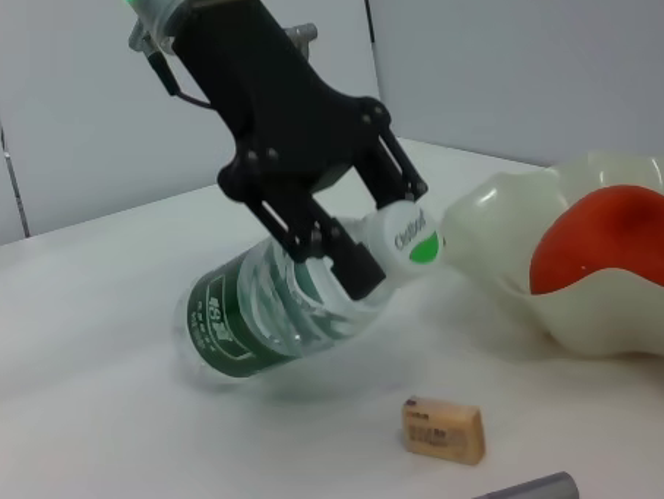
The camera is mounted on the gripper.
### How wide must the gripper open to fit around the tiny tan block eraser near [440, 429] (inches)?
1 inch

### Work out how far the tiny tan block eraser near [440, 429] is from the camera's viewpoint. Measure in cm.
37 centimeters

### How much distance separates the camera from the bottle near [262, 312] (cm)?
41 centimeters

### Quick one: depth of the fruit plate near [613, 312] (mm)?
402 millimeters

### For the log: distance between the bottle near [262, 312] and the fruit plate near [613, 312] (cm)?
16 centimeters

